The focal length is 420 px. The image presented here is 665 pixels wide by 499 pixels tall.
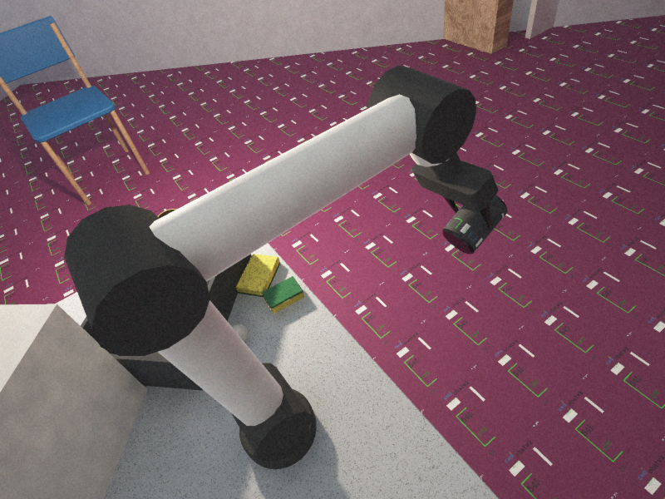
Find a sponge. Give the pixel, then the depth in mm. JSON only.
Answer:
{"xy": [258, 274], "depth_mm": 1047}

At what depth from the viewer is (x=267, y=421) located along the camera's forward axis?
66.6 cm

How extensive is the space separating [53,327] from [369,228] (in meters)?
1.517

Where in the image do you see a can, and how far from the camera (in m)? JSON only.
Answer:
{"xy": [473, 226], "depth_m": 0.784}

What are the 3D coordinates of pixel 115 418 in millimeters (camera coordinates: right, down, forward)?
(-413, 321, 801)

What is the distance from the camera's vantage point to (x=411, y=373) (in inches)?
59.30

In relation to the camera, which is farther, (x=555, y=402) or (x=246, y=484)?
(x=555, y=402)

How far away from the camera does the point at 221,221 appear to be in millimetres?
437

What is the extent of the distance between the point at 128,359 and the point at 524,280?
1470 mm

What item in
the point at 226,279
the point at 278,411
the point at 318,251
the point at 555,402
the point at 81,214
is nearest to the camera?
the point at 278,411

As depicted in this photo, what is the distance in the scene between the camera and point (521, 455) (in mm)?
1280

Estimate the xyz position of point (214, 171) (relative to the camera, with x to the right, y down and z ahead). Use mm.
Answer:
(-717, -470, 2554)

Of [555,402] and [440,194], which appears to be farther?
[555,402]

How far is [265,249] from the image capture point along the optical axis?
3.745 ft

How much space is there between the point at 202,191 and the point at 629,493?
2.258 m

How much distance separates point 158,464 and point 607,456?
124.2 centimetres

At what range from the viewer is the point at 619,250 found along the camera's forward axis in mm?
1736

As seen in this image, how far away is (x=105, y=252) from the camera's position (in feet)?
1.267

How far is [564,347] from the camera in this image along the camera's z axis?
149.1 cm
